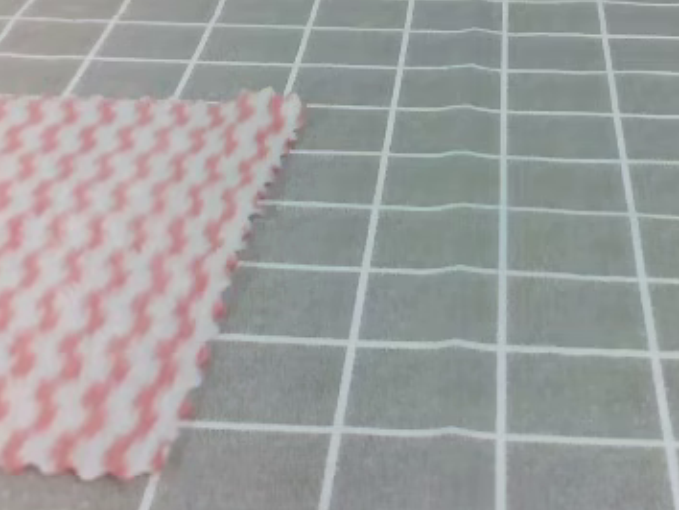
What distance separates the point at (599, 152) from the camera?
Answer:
461 mm.
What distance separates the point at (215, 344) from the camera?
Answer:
371 mm.
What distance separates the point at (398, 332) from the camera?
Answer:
373 mm.
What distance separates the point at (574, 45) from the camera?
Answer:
542 mm.
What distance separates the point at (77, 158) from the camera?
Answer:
467 mm.
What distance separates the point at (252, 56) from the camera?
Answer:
541 mm.
